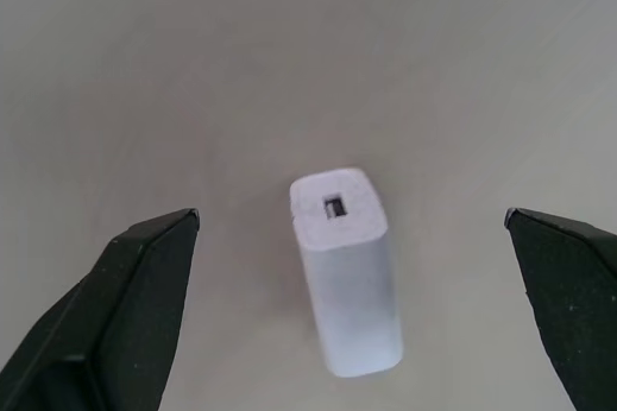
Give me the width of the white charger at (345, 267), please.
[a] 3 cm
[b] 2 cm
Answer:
[b]
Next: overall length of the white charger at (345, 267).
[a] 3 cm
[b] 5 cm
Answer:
[b]
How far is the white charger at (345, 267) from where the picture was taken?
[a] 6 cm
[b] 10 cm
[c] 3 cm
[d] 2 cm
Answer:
[b]
